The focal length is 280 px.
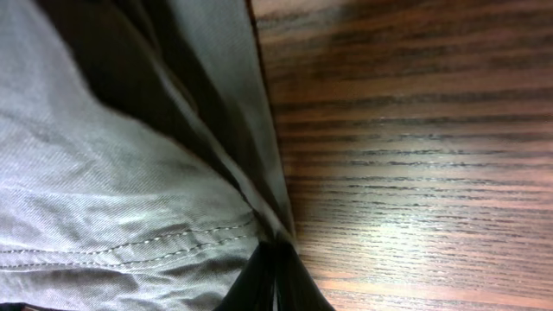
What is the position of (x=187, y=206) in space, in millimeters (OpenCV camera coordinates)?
(-26, 15, 83)

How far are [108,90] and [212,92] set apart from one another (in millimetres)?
23

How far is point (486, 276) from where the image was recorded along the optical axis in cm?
7.8

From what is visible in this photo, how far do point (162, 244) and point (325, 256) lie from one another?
5.6 cm

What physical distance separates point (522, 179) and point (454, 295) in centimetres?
5.5

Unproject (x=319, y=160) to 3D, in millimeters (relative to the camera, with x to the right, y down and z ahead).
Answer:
(11, 1, 65)

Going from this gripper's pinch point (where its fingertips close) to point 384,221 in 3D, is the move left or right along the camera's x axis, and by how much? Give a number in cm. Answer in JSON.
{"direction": "right", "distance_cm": 2.9}

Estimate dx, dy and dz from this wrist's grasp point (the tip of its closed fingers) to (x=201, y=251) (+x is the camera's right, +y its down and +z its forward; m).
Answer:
(-0.025, -0.001, 0.003)

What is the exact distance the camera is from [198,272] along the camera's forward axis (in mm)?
107

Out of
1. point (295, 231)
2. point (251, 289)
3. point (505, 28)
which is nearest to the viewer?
point (505, 28)

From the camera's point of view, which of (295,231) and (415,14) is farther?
(295,231)

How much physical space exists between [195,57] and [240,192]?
39mm

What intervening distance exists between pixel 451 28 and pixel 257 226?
7.0 cm

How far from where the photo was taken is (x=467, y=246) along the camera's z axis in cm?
7.1

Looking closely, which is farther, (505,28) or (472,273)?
(472,273)

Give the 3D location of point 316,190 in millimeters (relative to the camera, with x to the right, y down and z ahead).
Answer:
(11, 9, 73)

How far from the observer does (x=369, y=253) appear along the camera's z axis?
0.086m

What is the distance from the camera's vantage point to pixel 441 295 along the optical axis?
0.302ft

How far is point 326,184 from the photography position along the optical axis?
0.070 meters

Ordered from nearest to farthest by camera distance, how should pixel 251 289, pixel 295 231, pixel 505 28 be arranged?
pixel 505 28 → pixel 251 289 → pixel 295 231

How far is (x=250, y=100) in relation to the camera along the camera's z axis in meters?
0.059

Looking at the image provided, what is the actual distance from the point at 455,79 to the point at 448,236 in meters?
0.045

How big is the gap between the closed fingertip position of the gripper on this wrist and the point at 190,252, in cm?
3.0

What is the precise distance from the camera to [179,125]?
0.221 ft

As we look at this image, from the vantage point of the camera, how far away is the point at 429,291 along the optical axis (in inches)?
3.64
